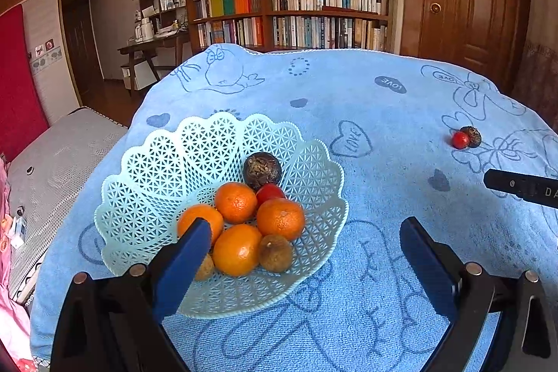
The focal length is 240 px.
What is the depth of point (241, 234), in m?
0.165
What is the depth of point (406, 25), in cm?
124.9
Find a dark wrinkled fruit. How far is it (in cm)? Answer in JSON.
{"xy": [262, 168], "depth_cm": 22.8}
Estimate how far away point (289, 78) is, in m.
0.481
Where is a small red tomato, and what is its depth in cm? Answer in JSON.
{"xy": [270, 191], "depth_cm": 21.4}
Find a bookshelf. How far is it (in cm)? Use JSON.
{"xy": [272, 20], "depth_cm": 144.3}
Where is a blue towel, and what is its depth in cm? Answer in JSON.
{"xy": [358, 328], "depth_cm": 13.2}
